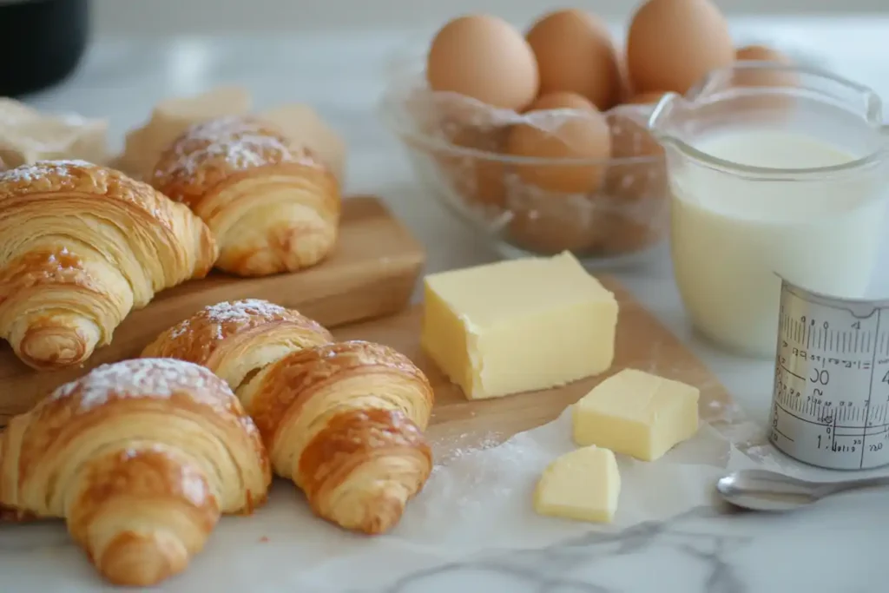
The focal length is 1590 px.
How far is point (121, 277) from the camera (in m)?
0.586
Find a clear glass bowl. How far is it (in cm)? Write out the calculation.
Location: (531, 184)
Edges: (379, 112), (668, 229)
Size in the image = sqrt((668 - 379)^2 + (229 - 112)^2) = 312 px
Actual size ≈ 13.2 cm
Depth = focal length * actual size / size in the image = 1590 * 13.2 / 312 = 67.3 cm
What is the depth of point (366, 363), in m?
0.549
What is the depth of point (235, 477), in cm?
53.0
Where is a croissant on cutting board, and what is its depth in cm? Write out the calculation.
Location: (319, 406)
Edges: (198, 312), (419, 489)
Size in the image = sqrt((419 - 198)^2 + (489 - 312)^2) = 283 px
Actual size ≈ 9.7 cm
Depth = focal length * actual size / size in the image = 1590 * 9.7 / 283 = 54.5 cm
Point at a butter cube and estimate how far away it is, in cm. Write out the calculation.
Location: (518, 325)
Edges: (422, 330), (616, 321)
Size in the image = sqrt((616 - 422)^2 + (330 - 321)^2) = 194 px
Actual size ≈ 7.4 cm
Depth = focal length * actual size / size in the image = 1590 * 7.4 / 194 = 60.6 cm
